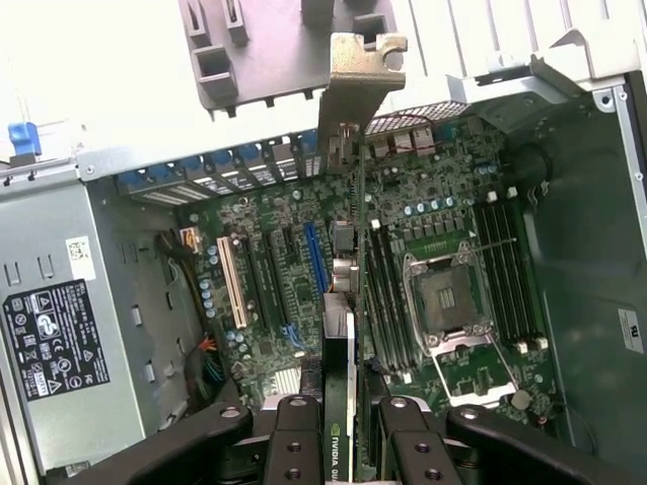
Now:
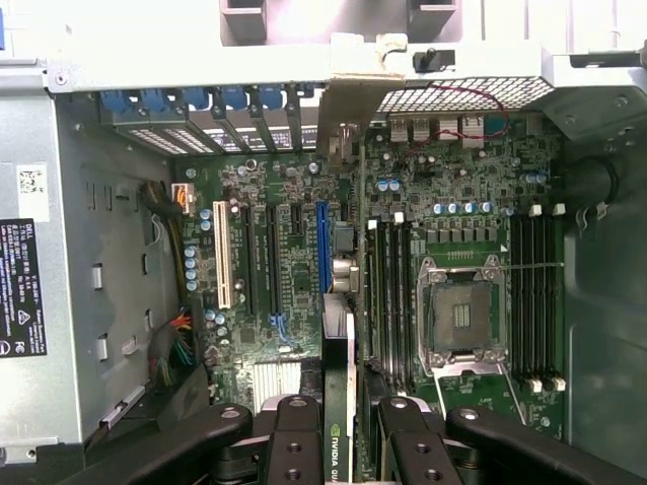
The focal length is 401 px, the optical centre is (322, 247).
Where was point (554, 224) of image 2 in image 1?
[511, 205]
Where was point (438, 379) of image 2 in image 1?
[436, 357]
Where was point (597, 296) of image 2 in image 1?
[557, 261]
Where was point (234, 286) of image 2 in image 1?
[247, 307]
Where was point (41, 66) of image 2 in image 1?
[73, 162]
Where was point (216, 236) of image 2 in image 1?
[224, 267]
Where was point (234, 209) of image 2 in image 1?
[235, 242]
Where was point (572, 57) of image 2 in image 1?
[476, 78]
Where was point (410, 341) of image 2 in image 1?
[406, 328]
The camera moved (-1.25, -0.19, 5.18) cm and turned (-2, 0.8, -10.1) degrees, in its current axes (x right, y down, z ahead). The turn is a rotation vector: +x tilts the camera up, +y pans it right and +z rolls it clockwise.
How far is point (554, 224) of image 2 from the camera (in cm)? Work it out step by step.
Match in image 1: (511, 205)
Lens distortion: small
With the camera's turn undone = (511, 205) rotated by (2, -0.8, 10.1) degrees = (510, 224)
Disparity in x = 510 - 554 = -44 px
Pixels from centre = 510 - 322 = 188 px
Depth = (focal length * move right - pixels from centre * move ahead) / disparity = (401 * (-1.25) - 188 * 5.18) / (-44) = (-501.25 - 973.84) / (-44) = -1475.09 / (-44) = 33.5 cm
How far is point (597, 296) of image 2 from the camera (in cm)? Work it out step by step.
Match in image 1: (557, 261)
Lens distortion: small
With the camera's turn undone = (557, 261) rotated by (2, -0.8, 10.1) degrees = (544, 287)
Disparity in x = 544 - 597 = -53 px
Pixels from centre = 544 - 322 = 222 px
Depth = (focal length * move right - pixels from centre * move ahead) / disparity = (401 * (-1.25) - 222 * 5.18) / (-53) = (-501.25 - 1149.96) / (-53) = -1651.21 / (-53) = 31.2 cm
